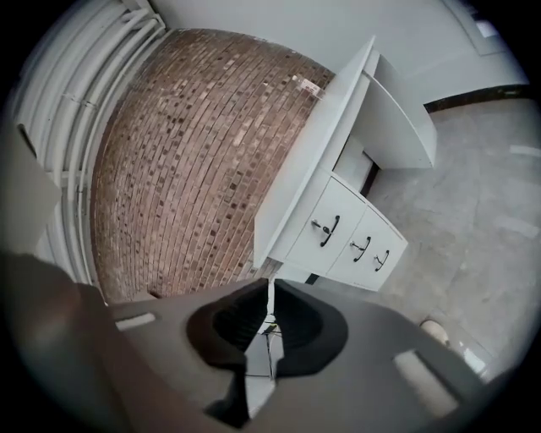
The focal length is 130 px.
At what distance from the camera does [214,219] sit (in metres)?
0.905

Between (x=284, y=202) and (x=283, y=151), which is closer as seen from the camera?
(x=284, y=202)

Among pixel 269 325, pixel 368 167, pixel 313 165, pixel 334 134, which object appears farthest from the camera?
pixel 269 325

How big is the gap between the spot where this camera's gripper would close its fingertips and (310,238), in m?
0.330

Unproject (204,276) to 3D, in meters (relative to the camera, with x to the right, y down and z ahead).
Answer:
(-0.589, 0.547, 1.004)

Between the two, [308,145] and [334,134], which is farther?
[308,145]

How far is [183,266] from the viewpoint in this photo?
958 millimetres

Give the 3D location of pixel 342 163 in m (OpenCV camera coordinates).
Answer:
(0.506, -0.368, 0.793)

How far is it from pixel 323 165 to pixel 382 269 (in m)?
0.628

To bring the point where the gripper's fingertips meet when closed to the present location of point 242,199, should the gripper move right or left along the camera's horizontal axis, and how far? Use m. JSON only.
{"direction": "left", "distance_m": 0.200}

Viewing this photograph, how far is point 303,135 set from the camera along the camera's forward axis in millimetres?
605

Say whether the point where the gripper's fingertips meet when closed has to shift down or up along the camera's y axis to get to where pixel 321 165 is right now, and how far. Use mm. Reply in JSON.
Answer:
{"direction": "up", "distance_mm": 205}

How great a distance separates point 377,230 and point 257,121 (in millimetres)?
973

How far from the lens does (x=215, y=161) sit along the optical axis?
81.5 cm

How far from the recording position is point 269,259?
3.405 feet

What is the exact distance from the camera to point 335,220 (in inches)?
15.77

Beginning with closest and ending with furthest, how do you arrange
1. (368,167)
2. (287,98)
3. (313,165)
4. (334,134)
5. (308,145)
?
(313,165), (334,134), (308,145), (287,98), (368,167)

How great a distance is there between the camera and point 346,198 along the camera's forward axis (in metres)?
0.388

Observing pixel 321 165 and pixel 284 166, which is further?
pixel 284 166

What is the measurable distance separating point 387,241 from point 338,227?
1.086ft

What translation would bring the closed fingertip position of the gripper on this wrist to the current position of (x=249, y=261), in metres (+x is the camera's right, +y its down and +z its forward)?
(-0.169, 0.330, 0.914)

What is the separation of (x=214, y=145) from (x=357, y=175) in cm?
112.9

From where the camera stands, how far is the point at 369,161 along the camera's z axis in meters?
0.884

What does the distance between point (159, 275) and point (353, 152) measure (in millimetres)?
2004

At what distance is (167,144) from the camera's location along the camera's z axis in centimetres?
73.1

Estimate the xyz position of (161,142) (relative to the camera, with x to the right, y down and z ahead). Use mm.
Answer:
(-836, -563, 719)

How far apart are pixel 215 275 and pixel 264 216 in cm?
80.7
